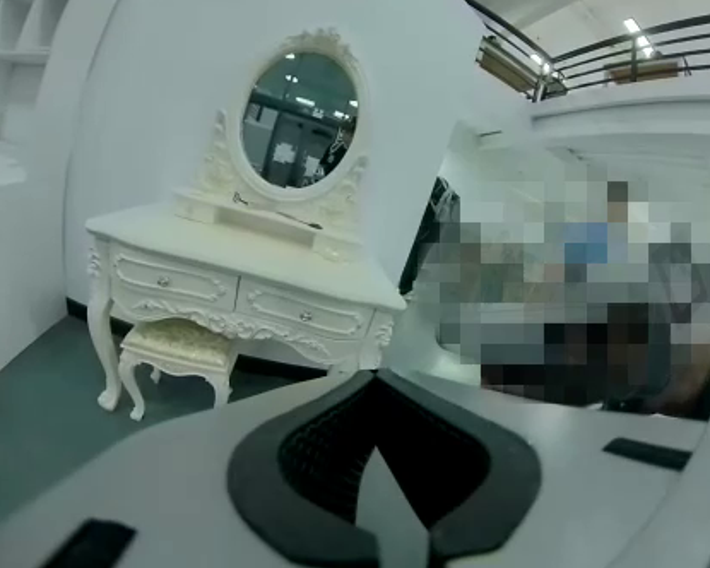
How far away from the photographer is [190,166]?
0.864 m

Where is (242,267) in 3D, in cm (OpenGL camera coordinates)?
(-29.8, 3.9, -65.7)

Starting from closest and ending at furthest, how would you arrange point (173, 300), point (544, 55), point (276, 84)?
point (173, 300) < point (276, 84) < point (544, 55)

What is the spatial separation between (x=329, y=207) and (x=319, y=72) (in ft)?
1.808

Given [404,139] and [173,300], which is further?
[404,139]

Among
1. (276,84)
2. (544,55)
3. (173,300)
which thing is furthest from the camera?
(544,55)

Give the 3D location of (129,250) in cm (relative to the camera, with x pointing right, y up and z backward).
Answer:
(-60.2, 7.2, -56.8)

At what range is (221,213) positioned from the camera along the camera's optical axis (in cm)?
86.6

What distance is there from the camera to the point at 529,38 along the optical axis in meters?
1.903

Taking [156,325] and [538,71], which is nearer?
[156,325]

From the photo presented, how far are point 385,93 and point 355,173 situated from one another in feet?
1.181

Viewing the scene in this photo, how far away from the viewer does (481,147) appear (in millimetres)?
3295

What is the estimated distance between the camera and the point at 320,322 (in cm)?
73.7

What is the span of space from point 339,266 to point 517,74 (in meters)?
3.405

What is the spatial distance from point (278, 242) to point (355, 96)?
25.82 inches

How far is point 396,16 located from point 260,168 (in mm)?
859

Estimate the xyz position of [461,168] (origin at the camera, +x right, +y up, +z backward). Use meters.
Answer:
(1.577, 1.697, -3.411)

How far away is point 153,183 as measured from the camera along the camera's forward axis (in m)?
0.859

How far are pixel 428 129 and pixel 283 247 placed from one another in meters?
0.780

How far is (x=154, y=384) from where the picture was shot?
99.1cm

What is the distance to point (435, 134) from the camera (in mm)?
973

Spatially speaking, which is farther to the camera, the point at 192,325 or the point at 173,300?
the point at 192,325

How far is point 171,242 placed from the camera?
24.82 inches
